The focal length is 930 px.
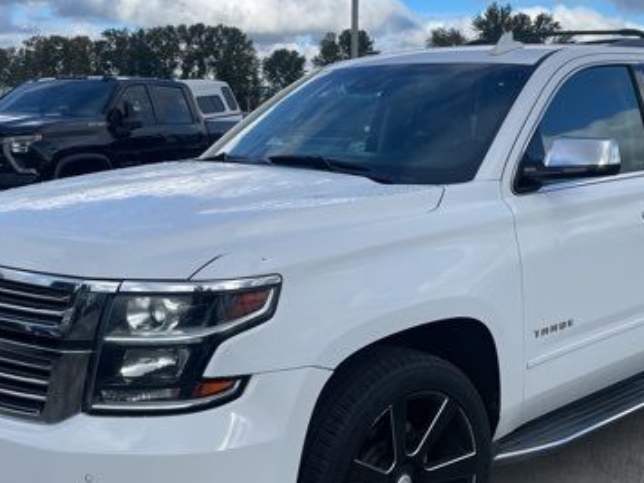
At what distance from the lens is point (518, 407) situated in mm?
3376

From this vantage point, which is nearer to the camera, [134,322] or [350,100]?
[134,322]

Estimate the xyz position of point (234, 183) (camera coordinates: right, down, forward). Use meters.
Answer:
(-0.32, -0.21, 3.41)

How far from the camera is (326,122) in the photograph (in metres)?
4.14

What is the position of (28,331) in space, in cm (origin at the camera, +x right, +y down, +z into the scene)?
(-81, 25, 263)

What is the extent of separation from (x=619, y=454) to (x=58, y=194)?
9.23ft

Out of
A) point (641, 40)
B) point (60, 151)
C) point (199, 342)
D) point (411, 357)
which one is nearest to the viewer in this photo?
point (199, 342)

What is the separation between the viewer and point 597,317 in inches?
143

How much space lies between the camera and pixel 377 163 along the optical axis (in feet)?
11.7

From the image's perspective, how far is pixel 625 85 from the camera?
4047 mm

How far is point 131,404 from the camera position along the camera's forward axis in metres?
2.49

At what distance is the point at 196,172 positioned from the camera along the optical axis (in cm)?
379

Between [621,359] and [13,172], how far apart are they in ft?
22.0

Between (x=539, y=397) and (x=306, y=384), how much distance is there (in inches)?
49.7

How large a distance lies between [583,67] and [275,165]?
53.3 inches

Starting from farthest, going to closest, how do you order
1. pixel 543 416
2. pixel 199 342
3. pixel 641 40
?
pixel 641 40
pixel 543 416
pixel 199 342

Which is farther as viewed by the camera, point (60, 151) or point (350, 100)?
point (60, 151)

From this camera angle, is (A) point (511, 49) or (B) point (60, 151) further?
(B) point (60, 151)

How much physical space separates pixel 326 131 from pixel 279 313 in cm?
167

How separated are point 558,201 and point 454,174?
1.37 ft

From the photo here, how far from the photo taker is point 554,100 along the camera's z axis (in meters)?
3.64

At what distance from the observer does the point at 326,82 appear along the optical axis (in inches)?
178

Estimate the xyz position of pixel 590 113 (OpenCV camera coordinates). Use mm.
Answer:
(1136, -544, 3845)
